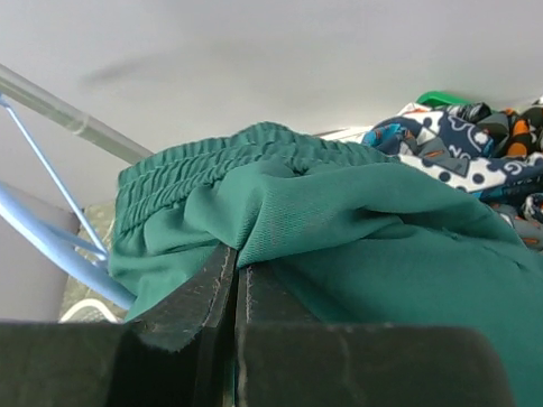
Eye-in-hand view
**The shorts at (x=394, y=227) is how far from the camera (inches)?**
About 5.5 inches.

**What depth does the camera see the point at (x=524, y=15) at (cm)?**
The depth is 45.9 centimetres.

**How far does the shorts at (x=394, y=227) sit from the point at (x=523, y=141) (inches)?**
Somewhere around 15.0 inches.

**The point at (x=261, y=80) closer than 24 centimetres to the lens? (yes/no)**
No

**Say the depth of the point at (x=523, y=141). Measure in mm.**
446 millimetres.

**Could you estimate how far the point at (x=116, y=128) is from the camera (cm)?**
Roughly 69.8 centimetres from the viewpoint.

